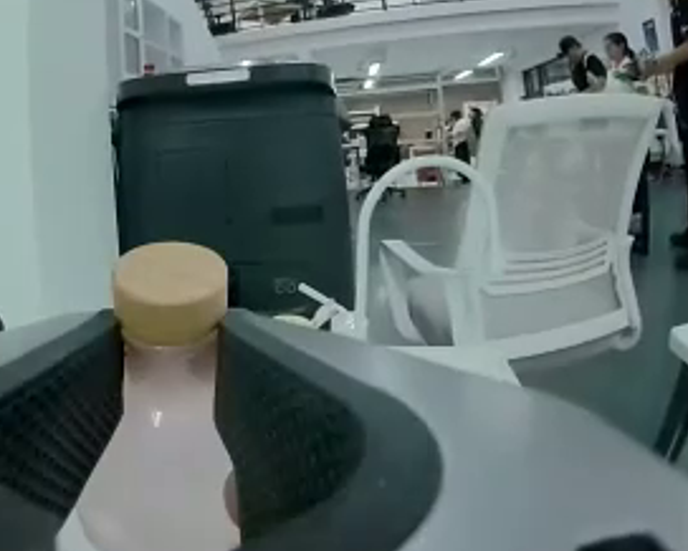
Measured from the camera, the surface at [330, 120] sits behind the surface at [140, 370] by 72.5 centimeters.
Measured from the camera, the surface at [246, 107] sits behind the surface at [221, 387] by 62.6 centimeters.
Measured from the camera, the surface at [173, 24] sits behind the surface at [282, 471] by 211.2 centimeters.
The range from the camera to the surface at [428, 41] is 536.2 centimeters.
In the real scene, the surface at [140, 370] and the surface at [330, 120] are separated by 81.5 centimeters, point to point.
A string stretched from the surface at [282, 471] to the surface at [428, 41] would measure 644.8 centimeters.
